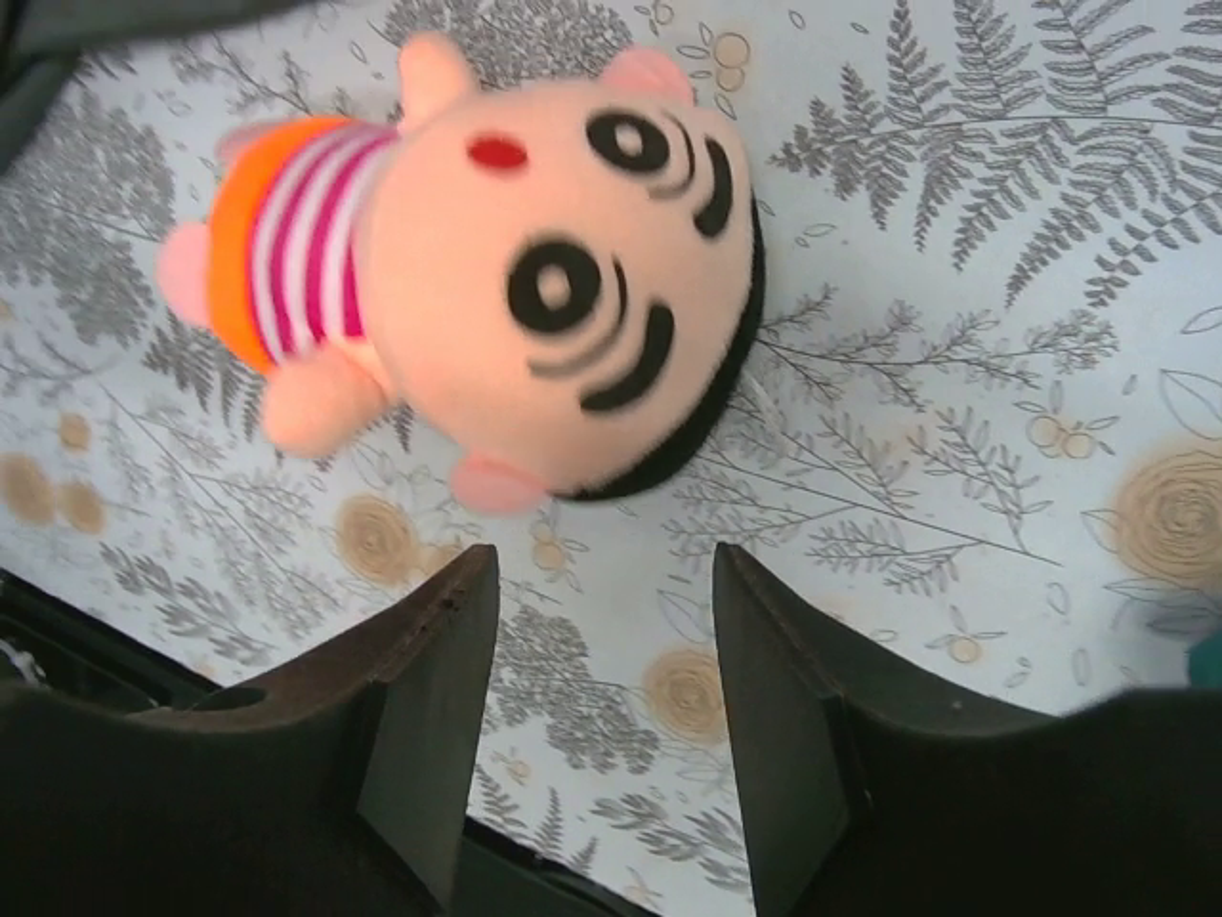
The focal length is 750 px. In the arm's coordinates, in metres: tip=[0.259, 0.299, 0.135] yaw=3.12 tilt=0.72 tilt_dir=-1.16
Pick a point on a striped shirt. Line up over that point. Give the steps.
Striped shirt: pixel (287, 218)
Where the gripper would land: (728, 448)
Error right in the picture ≈ -0.110 m
Error up in the picture ≈ 0.072 m
Picture right, in the arm's axes = (cos(yaw), sin(yaw)) = (cos(3.12), sin(3.12)) = (-1.000, 0.022)
Picture up, in the arm's axes = (-sin(yaw), cos(yaw)) = (-0.022, -1.000)
Move = error right * picture right + error up * picture up = -0.110 * (-1.000, 0.022) + 0.072 * (-0.022, -1.000) = (0.108, -0.074) m
Goal = tip + move = (0.259, 0.299) + (0.108, -0.074) = (0.367, 0.225) m
Length of the move = sqrt(0.108^2 + (-0.074)^2) = 0.131 m
Lined up already (within 0.02 m)? 0.131 >= 0.02, so no
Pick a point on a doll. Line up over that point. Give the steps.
Doll: pixel (527, 266)
Where the gripper would land: (728, 448)
Error right in the picture ≈ -0.027 m
Error up in the picture ≈ 0.057 m
Picture right, in the arm's axes = (cos(yaw), sin(yaw)) = (cos(3.12), sin(3.12)) = (-1.000, 0.022)
Picture up, in the arm's axes = (-sin(yaw), cos(yaw)) = (-0.022, -1.000)
Move = error right * picture right + error up * picture up = -0.027 * (-1.000, 0.022) + 0.057 * (-0.022, -1.000) = (0.026, -0.058) m
Goal = tip + move = (0.259, 0.299) + (0.026, -0.058) = (0.285, 0.241) m
Length of the move = sqrt(0.026^2 + (-0.058)^2) = 0.064 m
Lined up already (within 0.02 m)? 0.064 >= 0.02, so no
